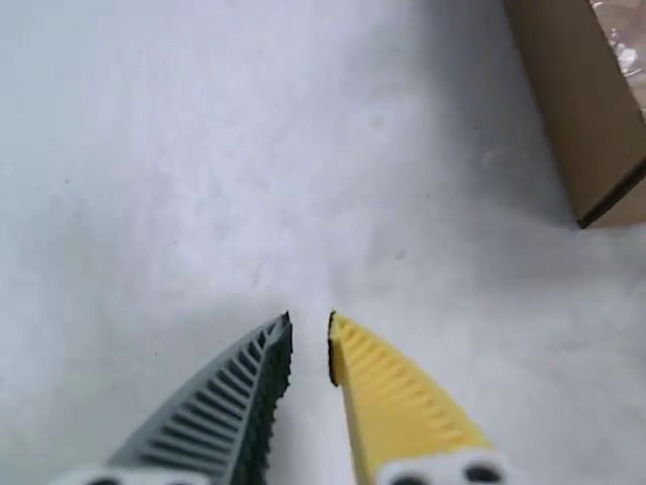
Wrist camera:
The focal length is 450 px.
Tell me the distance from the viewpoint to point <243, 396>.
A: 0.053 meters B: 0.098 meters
B
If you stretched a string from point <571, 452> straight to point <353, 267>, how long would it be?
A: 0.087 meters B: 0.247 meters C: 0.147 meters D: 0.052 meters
A
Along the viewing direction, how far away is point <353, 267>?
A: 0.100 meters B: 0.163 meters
B
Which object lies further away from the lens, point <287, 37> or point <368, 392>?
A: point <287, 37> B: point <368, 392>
A
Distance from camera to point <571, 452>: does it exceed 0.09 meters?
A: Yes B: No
A
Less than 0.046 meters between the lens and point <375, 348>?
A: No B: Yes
A
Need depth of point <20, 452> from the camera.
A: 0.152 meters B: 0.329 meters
A
